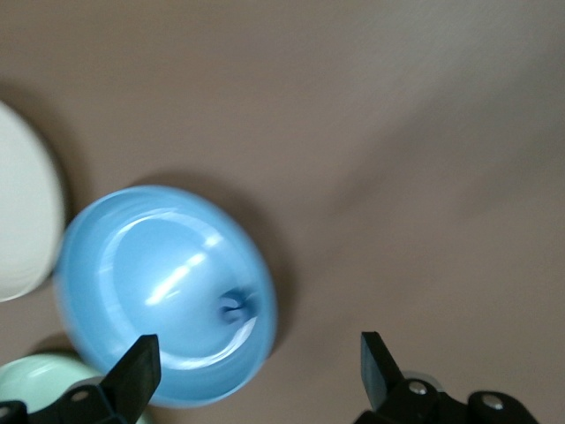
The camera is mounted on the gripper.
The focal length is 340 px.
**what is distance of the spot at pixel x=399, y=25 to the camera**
Approx. 22.7 cm.

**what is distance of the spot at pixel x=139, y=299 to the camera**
Approx. 31.4 cm.

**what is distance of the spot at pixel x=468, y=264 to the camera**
Approx. 25.1 cm.

